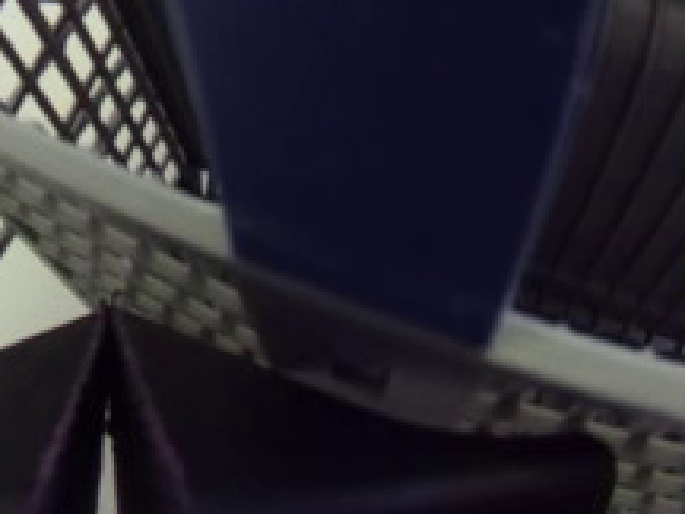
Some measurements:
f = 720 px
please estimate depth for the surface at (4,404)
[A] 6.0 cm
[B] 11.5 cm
A
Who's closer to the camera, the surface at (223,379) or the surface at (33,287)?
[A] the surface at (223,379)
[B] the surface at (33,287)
A
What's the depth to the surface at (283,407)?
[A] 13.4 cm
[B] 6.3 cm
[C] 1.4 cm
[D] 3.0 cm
B
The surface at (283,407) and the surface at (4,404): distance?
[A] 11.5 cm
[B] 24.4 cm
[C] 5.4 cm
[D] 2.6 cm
D
